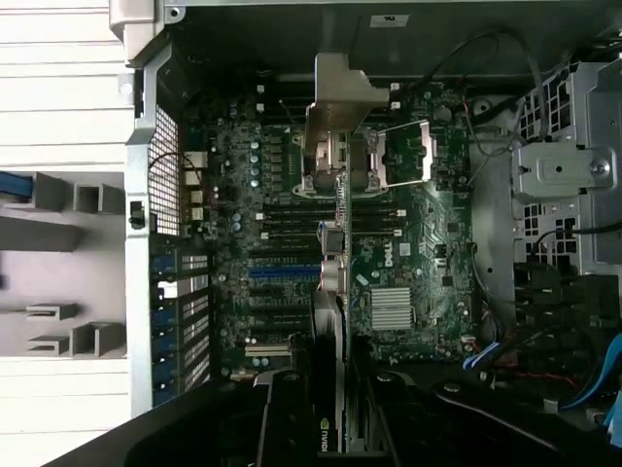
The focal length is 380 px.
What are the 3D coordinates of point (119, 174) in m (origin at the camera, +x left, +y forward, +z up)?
(0.217, 0.432, 0.072)

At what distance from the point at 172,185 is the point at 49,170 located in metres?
0.193

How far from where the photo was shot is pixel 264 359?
0.403 meters

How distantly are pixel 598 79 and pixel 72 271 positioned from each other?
559 mm

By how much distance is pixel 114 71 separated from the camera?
0.441 metres

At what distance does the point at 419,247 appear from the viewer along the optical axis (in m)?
0.415

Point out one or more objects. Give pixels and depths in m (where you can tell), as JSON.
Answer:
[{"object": "motherboard", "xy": [408, 254], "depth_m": 0.415}, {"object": "silver metal bracket", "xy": [342, 98]}, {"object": "gpu", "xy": [335, 262]}]

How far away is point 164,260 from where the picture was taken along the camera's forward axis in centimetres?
29.8

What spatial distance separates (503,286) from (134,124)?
403 millimetres

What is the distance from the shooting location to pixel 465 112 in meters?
0.420

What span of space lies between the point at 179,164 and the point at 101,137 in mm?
135

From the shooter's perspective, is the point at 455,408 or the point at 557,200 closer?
the point at 455,408

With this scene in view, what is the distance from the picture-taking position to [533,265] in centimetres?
35.2

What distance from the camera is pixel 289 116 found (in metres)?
0.417

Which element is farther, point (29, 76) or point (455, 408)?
point (29, 76)

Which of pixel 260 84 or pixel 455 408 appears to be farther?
pixel 260 84

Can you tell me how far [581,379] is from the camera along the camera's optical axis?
1.091ft

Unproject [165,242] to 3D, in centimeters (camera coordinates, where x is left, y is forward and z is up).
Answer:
(12.1, 31.9, -0.4)
